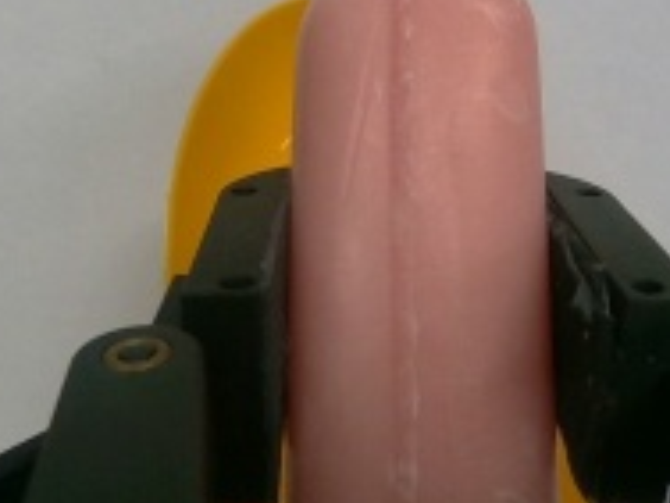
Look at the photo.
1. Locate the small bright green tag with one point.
No small bright green tag visible.
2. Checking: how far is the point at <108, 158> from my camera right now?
Around 20.0 centimeters.
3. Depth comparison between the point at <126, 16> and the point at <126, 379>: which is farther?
The point at <126, 16>.
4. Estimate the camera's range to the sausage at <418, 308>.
Around 8.7 centimeters.
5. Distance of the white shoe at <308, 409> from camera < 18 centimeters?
No white shoe in view.
